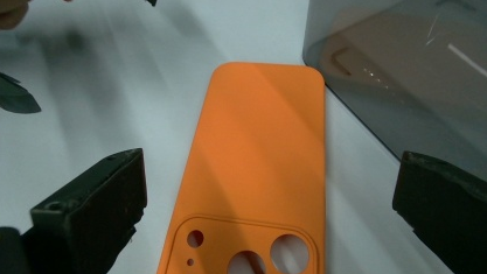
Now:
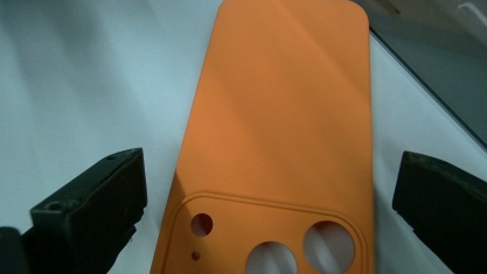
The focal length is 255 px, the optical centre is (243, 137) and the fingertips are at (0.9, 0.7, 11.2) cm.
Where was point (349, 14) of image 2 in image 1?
[309, 77]
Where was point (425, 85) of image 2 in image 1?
[371, 130]
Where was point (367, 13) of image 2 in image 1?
[323, 76]
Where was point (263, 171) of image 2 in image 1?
[242, 197]
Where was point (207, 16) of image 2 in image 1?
[203, 80]
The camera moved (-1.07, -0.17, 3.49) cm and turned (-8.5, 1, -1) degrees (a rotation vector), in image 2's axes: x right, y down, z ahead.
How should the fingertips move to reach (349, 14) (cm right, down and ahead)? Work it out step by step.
Match in image 1: (309, 77)
Lens distortion: small
Corrected for the turn = (309, 77) rotated by (8.5, -1, 1) degrees = (309, 37)
Disparity in x = 309 − 349 = -40 px
Pixels from centre = 309 − 243 = 66 px
Depth = (focal length × move right − pixels from centre × move ahead) ÷ disparity = (255 × (-1.07) − 66 × 3.49) ÷ (-40) = (-272.85 − 230.34) ÷ (-40) = -503.19 ÷ (-40) = 12.6 cm
Right of the camera = (x − centre x) × depth ÷ focal length = (349 − 243) × 12.6 ÷ 255 = 5.2 cm
Down from the camera = (y − centre y) × depth ÷ focal length = (14 − 137) × 12.6 ÷ 255 = -6.1 cm
Offset = (right, down, depth) − fingertips = (5.2, -6.1, 12.6) − (0.9, 0.7, 11.2) = (4.3, -6.8, 1.4) cm
Would the fingertips close on that exact spot? no
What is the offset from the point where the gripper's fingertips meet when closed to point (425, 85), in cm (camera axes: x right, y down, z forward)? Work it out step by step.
Match in image 1: (371, 130)
Lens distortion: small
Corrected for the turn = (371, 130) rotated by (8.5, -1, 1) degrees = (368, 94)
Disparity in x = 368 − 425 = -57 px
Pixels from centre = 368 − 243 = 125 px
Depth = (focal length × move right − pixels from centre × move ahead) ÷ disparity = (255 × (-1.07) − 125 × 3.49) ÷ (-57) = (-272.85 − 436.25) ÷ (-57) = -709.1 ÷ (-57) = 12.4 cm
Right of the camera ≈ 9.0 cm
Down from the camera ≈ -2.5 cm
Offset = (right, down, depth) − fingertips = (9.0, -2.5, 12.4) − (0.9, 0.7, 11.2) = (8.1, -3.2, 1.2) cm
Would the fingertips close on that exact spot? no
